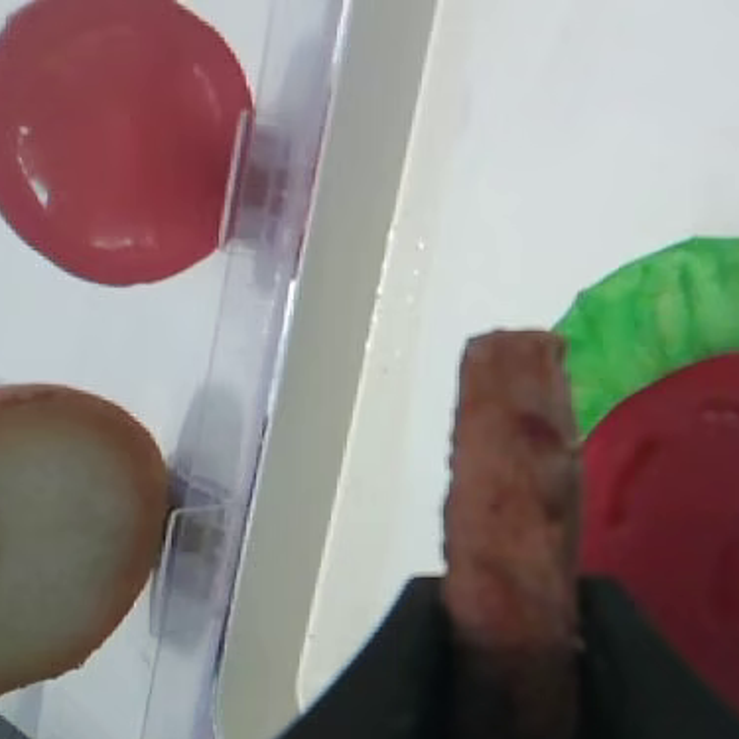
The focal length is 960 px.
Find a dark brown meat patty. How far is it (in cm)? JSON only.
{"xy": [513, 473], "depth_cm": 10.5}
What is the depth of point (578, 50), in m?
0.235
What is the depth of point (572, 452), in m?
0.109
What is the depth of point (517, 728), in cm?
10.0
